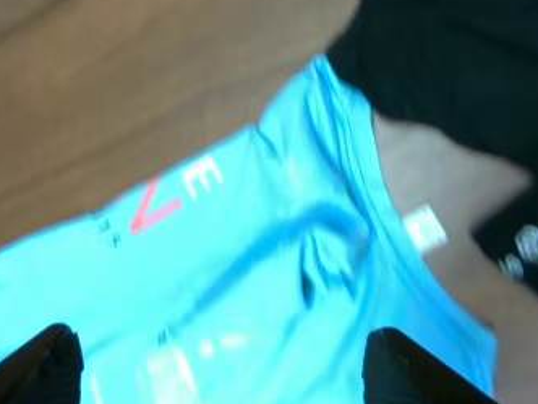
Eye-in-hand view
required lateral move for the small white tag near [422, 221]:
Right.
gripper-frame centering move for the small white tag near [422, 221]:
152 millimetres to the right, then 136 millimetres down.
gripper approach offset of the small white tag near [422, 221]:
274 millimetres.
